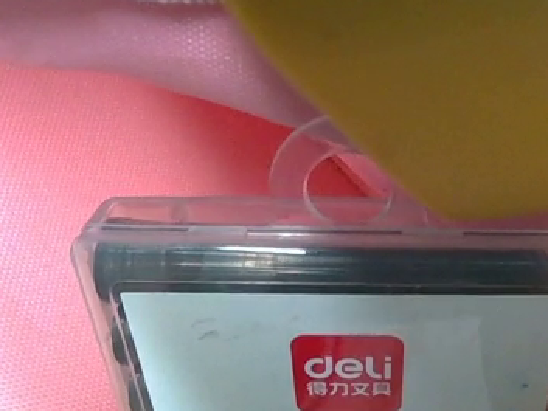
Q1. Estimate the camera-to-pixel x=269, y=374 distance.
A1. The depth is 2.8 inches.

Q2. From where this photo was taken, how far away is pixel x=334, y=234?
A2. I'd estimate 2.7 inches.

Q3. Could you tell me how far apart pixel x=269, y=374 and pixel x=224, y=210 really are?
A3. Straight line: 0.8 inches.

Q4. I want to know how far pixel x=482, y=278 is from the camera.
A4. The depth is 2.5 inches.

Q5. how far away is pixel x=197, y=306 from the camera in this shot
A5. Depth: 2.7 inches.

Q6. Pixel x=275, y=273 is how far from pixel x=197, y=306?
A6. It's about 0.4 inches.

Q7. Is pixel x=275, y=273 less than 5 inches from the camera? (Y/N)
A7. Y

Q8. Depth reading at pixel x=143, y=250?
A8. Approximately 2.7 inches.

